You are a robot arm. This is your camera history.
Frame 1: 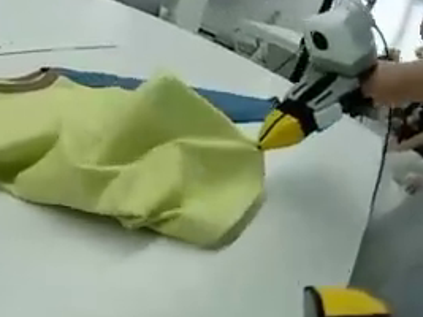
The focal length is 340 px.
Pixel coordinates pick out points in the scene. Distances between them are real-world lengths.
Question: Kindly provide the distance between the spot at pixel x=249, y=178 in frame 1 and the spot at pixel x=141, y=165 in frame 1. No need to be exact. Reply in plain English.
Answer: Around 11 centimeters, point to point.

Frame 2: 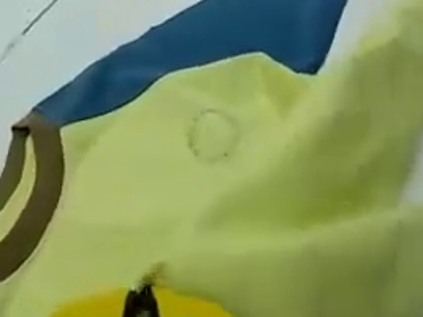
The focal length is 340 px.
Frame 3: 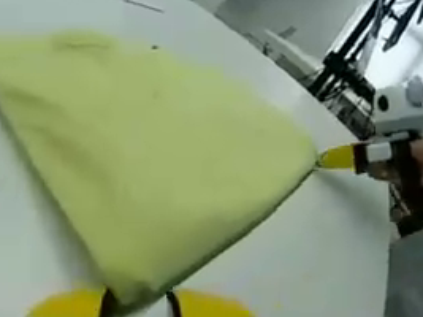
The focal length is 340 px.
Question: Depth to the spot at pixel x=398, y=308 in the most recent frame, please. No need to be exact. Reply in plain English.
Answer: Close to 26 centimeters.

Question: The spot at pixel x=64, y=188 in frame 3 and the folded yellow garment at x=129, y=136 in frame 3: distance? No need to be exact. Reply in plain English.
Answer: It comes to 7 centimeters.

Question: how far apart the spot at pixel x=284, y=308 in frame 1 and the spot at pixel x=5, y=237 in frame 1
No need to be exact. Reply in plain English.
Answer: Roughly 22 centimeters.

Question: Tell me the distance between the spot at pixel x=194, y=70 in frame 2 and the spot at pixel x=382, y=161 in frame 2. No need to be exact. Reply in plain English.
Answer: Roughly 13 centimeters in a straight line.

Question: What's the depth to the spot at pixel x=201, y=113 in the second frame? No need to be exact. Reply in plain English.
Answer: The depth is 21 centimeters.

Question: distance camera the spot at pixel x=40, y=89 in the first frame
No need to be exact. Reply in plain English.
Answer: Close to 37 centimeters.

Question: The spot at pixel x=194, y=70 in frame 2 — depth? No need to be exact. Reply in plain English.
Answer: 22 centimeters from the camera.

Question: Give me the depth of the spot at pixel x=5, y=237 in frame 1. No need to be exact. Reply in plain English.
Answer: 20 centimeters.

